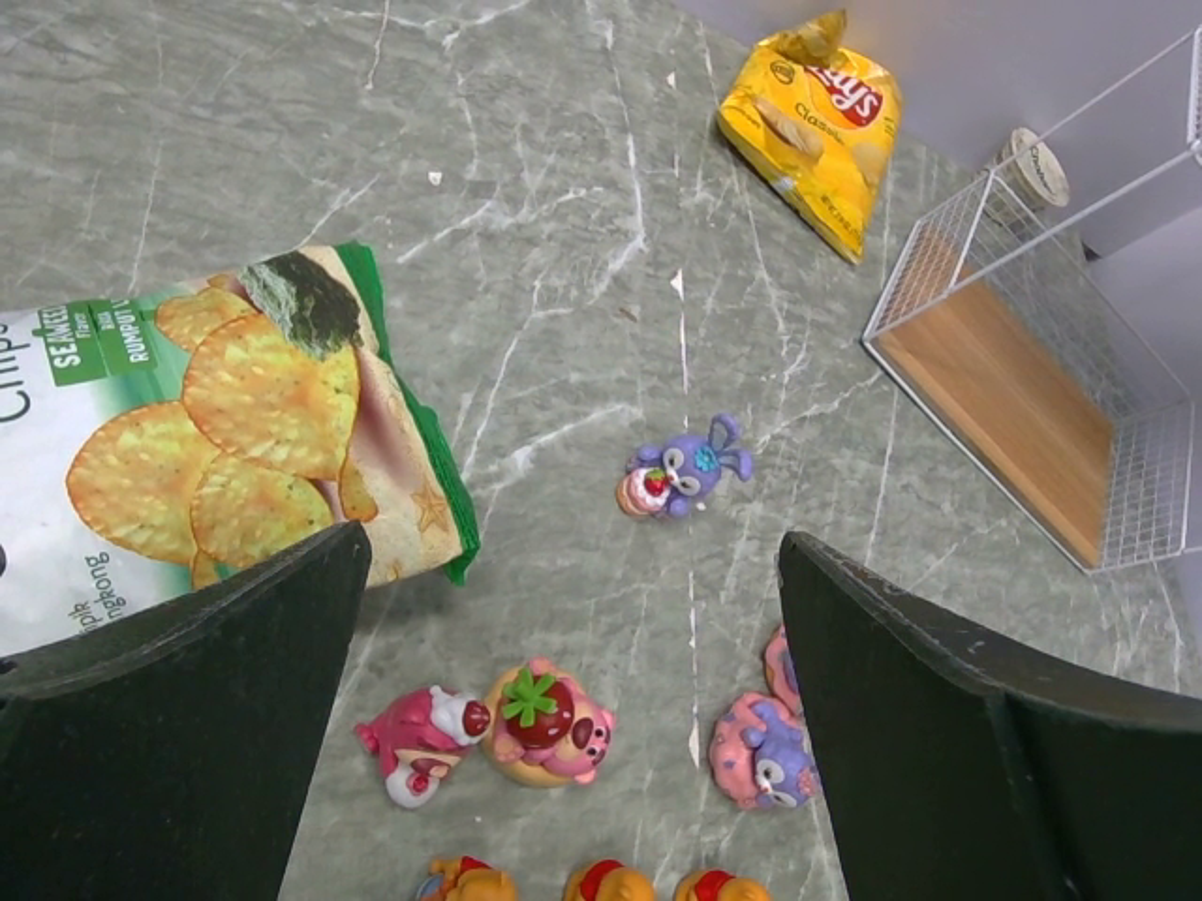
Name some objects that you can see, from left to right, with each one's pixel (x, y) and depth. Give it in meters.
pink strawberry bear figurine: [423, 734]; 0.288 m
pink strawberry bear figurine: [547, 731]; 0.315 m
purple rabbit figurine: [667, 479]; 0.414 m
purple rabbit figurine: [784, 774]; 0.371 m
yellow chip bag: [817, 119]; 0.623 m
white wire basket: [990, 316]; 0.690 m

